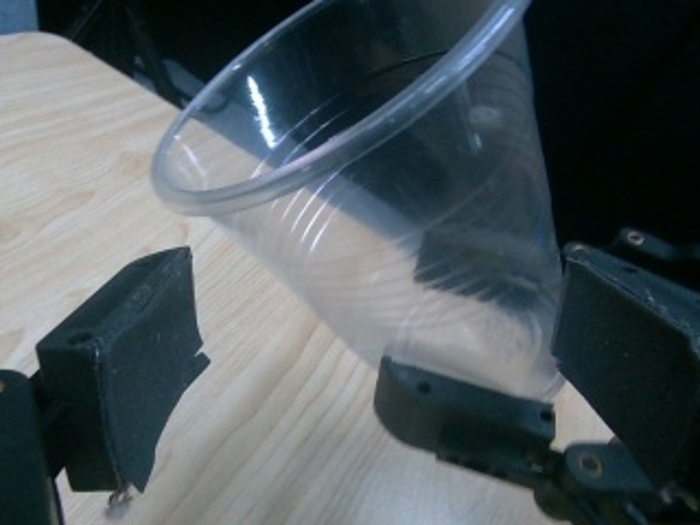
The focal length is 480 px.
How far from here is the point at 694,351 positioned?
0.066 metres

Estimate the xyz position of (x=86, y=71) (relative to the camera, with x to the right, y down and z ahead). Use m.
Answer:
(-0.225, -0.164, 0.395)

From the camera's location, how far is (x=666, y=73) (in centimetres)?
82.1

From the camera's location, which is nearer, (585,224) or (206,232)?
(206,232)

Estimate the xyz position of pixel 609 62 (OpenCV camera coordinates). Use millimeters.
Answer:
(459, -355, 854)

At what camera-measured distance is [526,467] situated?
10.7 cm

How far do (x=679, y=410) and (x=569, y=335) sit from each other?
0.103ft

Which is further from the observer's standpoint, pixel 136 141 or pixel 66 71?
pixel 66 71

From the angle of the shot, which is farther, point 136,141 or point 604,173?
point 604,173

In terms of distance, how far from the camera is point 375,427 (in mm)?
256

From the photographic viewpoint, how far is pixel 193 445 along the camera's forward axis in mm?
214

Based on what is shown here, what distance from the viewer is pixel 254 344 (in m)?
0.265

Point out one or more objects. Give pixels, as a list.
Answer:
- cup (383, 206)

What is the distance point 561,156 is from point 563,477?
974 millimetres

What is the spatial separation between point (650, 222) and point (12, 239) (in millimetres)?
1027

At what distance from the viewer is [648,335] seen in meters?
0.075

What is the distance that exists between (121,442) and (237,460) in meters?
0.162

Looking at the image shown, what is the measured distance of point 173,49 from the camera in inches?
50.02
